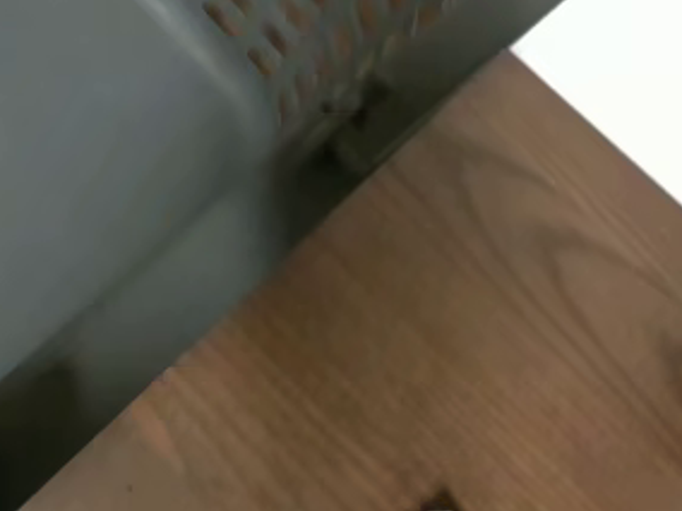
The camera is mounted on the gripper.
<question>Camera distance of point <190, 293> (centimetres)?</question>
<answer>Along the camera's viewing axis, point <190, 293> is 13.6 centimetres out.</answer>
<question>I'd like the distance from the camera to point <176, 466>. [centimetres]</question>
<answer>The depth of point <176, 466> is 39.5 centimetres.</answer>
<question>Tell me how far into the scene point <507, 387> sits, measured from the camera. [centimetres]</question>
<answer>Point <507, 387> is at a depth of 47.0 centimetres.</answer>
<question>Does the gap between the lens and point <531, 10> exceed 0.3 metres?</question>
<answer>no</answer>
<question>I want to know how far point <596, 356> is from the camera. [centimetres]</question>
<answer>Point <596, 356> is at a depth of 49.7 centimetres.</answer>
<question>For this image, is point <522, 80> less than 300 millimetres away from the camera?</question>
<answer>no</answer>
